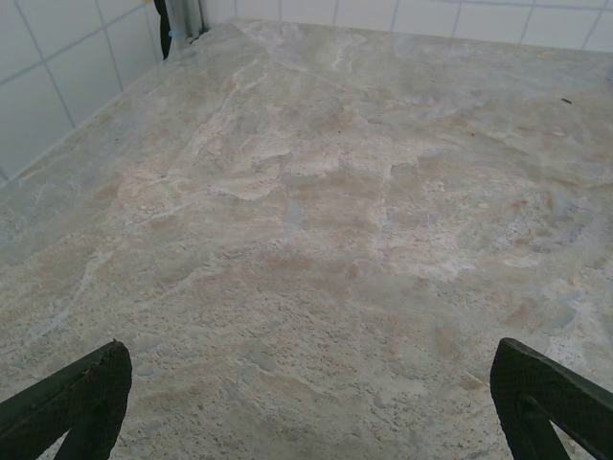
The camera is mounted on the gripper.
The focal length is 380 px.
Say whether the point at (249, 243) sits closer to the lens than the point at (501, 401) does.
Options: Yes | No
No
Let me check the distance from the point at (44, 319) to the point at (518, 429).
Options: 0.180 meters | 0.272 meters | 0.621 meters | 0.411 meters
0.180 meters
Say which is more distant from the camera: the point at (582, 54) or the point at (44, 319).
Options: the point at (44, 319) | the point at (582, 54)
the point at (582, 54)
What depth does the camera see the point at (416, 55) at?
Options: 0.864 meters | 0.396 meters
0.396 meters
What is the depth value of the point at (141, 210)?
Options: 0.333 meters | 0.138 meters | 0.214 meters
0.214 meters
Checking: how far is the point at (518, 429) from my camera right now?
Options: 0.145 meters | 0.255 meters | 0.047 meters | 0.083 meters
0.083 meters
